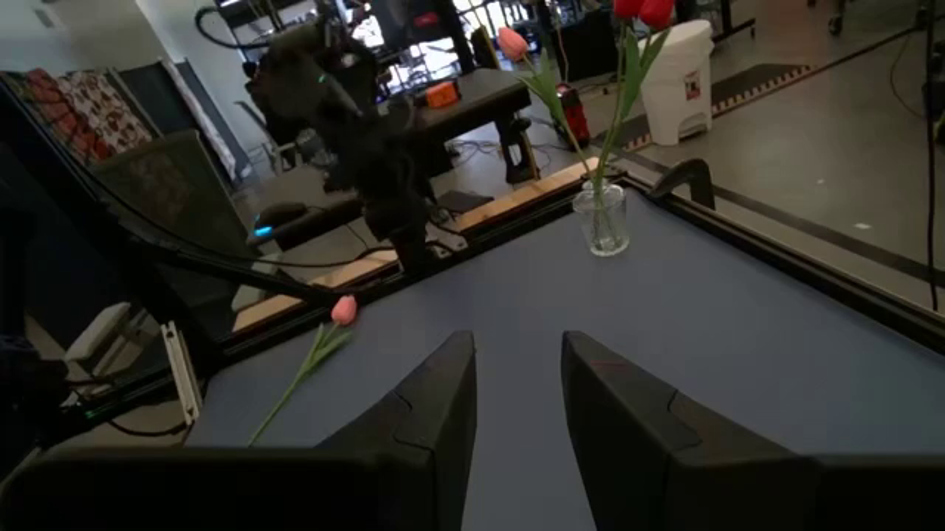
The vase appears at a camera distance of 0.626 m.
Physically, the vase is about 0.083 m in length.
The real-world width of the vase is close to 0.058 m.
